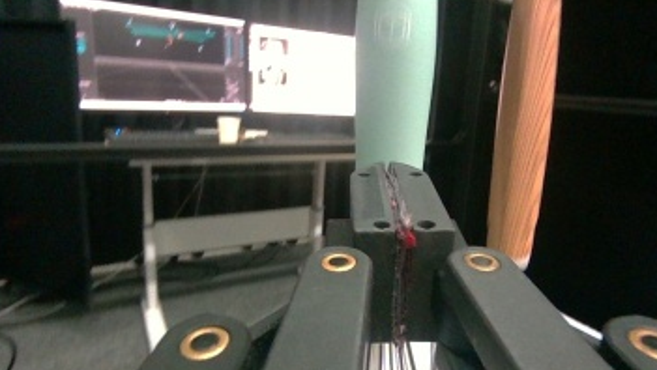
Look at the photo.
The estimated depth of the point at [407, 253] from the camera is 3.2 inches.
From the camera's viewpoint, the closer of the point at [218, 309] and the point at [354, 240] is the point at [354, 240].
Between the point at [365, 303] and the point at [81, 365], the object deeper in the scene is the point at [81, 365].
The 3D distance between the point at [244, 227] and the point at [81, 365] comes to 29.1 inches.
